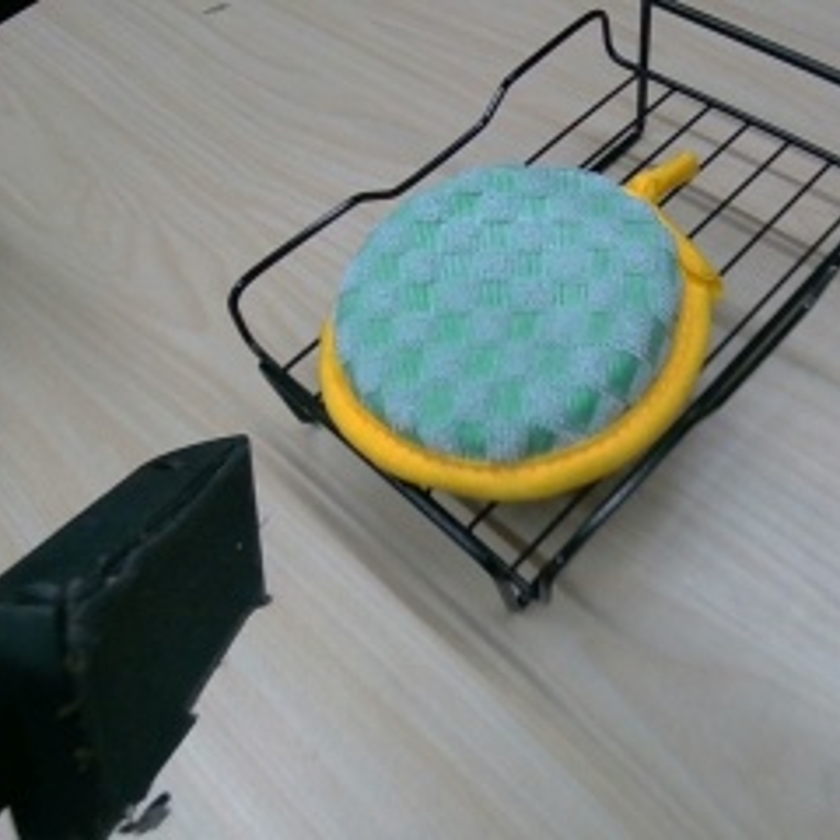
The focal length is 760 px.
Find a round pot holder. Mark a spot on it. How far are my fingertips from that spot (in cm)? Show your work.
Where the fingertips would meet: pixel (583, 478), depth ≈ 11.2 cm
Round pot holder: pixel (516, 337), depth ≈ 21.4 cm
Forward = object depth - fingertip depth = 21.4 - 11.2 = 10.2 cm
Right of the fingertips ≈ -1.1 cm
Down from the fingertips ≈ -3.2 cm
Distance = √(forward² + right² + down²) = √(10.2² + (-1.1)² + (-3.2)²) = 10.7 cm
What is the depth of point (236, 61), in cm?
40.6
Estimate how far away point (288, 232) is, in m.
0.336
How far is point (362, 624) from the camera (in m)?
0.243
